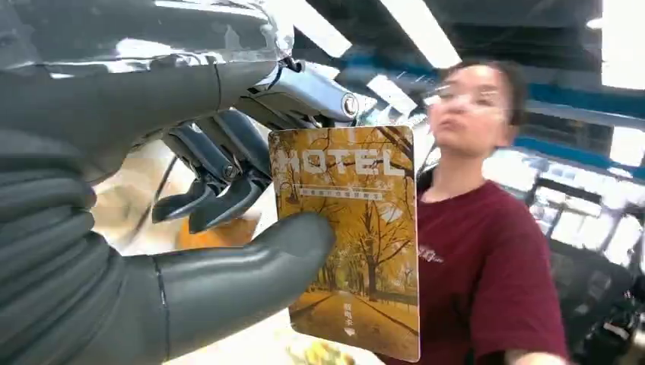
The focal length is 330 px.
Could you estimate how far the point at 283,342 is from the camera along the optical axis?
370mm

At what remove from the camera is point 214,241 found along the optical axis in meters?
0.411

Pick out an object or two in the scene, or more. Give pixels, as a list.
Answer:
- yellow hotel card [351, 243]

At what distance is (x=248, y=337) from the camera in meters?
0.357
